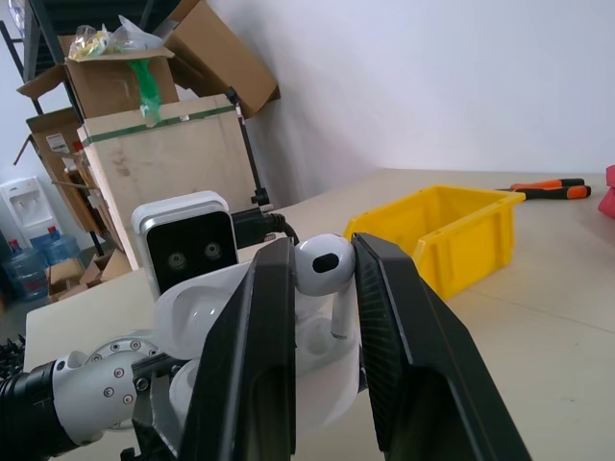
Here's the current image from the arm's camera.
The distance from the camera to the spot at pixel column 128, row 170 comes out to 42.4 inches.
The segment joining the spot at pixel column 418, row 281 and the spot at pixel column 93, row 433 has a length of 8.6 inches.
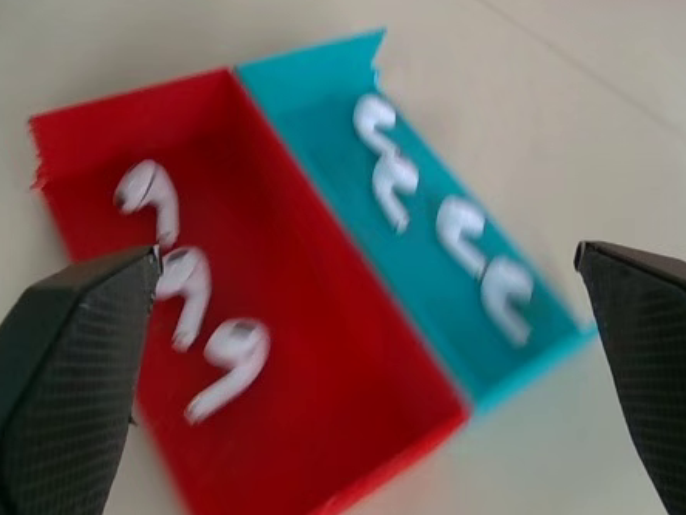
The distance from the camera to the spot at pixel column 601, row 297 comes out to 3.8 inches.
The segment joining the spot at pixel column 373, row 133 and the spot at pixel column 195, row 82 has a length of 3.2 inches.
